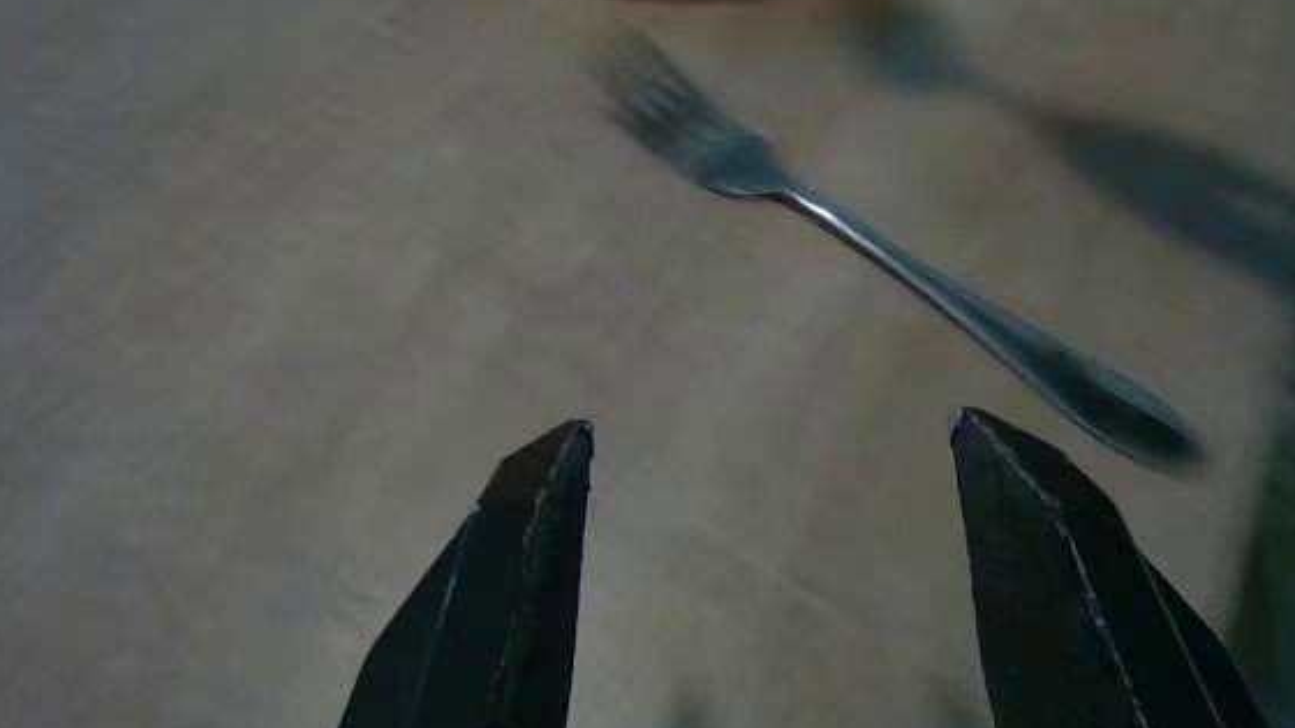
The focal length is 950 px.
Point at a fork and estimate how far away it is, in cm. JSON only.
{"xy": [660, 107], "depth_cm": 24.1}
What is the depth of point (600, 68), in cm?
24.8
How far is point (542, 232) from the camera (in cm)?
21.8
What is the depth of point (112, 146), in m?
0.228
